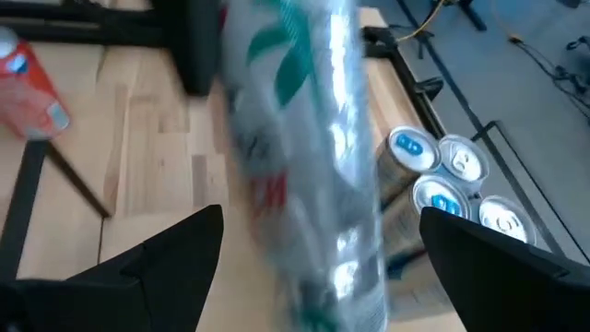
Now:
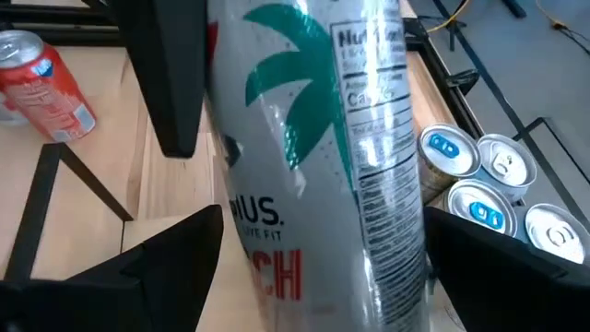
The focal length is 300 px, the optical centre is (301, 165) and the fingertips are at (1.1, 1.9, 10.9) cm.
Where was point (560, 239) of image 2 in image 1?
[507, 226]
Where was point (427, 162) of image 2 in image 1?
[394, 159]
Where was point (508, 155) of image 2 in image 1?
[465, 154]
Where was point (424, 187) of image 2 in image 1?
[391, 181]
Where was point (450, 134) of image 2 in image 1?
[415, 134]
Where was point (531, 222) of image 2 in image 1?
[484, 213]
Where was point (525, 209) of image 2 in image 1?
[479, 201]
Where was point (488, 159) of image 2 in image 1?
[448, 157]
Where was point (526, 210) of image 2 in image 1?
[480, 202]
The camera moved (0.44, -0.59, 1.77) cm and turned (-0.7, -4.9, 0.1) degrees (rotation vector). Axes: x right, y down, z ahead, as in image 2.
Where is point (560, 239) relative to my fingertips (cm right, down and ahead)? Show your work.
Match in image 1: (507, 226)
Lens distortion: small
Corrected for the turn = (507, 226) rotated by (0.7, 4.9, -0.1) degrees = (547, 226)
Disparity in x = 547 - 560 = -13 px
Pixels from centre = 547 - 301 = 246 px
Depth = (focal length * move right - pixels from centre * move ahead) / disparity = (300 * 0.44 - 246 * 1.77) / (-13) = (132 - 435.42) / (-13) = -303.42 / (-13) = 23.3 cm
Right of the camera: about 20.4 cm
Down from the camera: about 5.8 cm
Offset = (right, down, depth) - fingertips = (20.4, 5.8, 23.3) - (1.1, 1.9, 10.9) = (19.3, 3.9, 12.4) cm
Between the fingers? no
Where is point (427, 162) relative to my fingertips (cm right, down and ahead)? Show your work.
Match in image 1: (394, 159)
Lens distortion: small
Corrected for the turn = (394, 159) rotated by (0.7, 4.9, -0.1) degrees = (423, 155)
Disparity in y = 155 - 162 = -7 px, too small to triangulate
Depth: about 23.4 cm
Right of the camera = (x - centre x) * depth / focal length = (427 - 301) * 23.4 / 300 = 9.8 cm
Down from the camera = (y - centre y) * depth / focal length = (162 - 165) * 23.4 / 300 = -0.2 cm
Offset = (right, down, depth) - fingertips = (9.8, -0.2, 23.4) - (1.1, 1.9, 10.9) = (8.7, -2.1, 12.5) cm
Between the fingers? no
